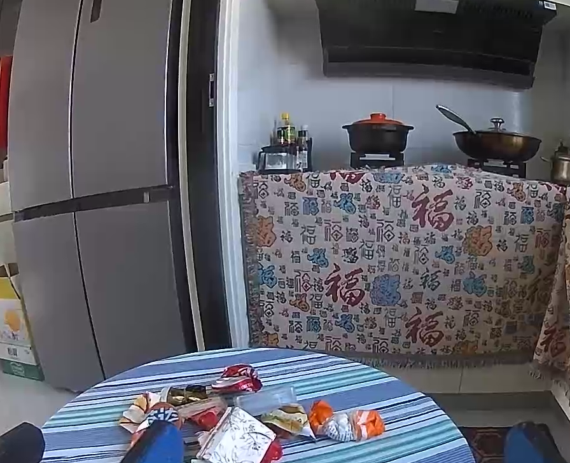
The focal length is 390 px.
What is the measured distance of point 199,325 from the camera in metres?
1.225

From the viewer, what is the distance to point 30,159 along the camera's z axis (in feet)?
4.276

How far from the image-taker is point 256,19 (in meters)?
1.295

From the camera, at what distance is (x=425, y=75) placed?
1.532 meters

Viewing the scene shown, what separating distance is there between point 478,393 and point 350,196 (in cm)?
79.5

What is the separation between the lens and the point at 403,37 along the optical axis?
1.405 meters

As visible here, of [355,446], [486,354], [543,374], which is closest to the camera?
[355,446]

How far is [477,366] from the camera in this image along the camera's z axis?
111.0cm

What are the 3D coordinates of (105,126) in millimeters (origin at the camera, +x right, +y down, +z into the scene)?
(-610, -373, 1202)

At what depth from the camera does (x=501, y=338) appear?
1.065 meters

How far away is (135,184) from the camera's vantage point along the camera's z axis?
1207 mm

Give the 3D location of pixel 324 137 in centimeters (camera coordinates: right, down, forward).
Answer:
(16.4, -41.7, 168.5)

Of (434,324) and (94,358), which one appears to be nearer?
(434,324)

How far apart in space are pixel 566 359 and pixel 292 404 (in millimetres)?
945

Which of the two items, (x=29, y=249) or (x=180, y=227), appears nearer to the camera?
(x=180, y=227)

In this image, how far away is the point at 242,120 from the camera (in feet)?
3.904

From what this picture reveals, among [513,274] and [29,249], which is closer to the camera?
[513,274]

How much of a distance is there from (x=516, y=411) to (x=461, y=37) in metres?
1.466

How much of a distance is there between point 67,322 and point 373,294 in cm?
118.9

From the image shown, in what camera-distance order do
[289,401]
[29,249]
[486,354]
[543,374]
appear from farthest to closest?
[29,249]
[486,354]
[543,374]
[289,401]

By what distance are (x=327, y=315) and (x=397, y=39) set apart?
1.120 m

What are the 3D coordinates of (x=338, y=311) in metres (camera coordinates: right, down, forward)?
(0.162, 0.242, 1.166)

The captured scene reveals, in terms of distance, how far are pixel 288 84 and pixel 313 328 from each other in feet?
3.544
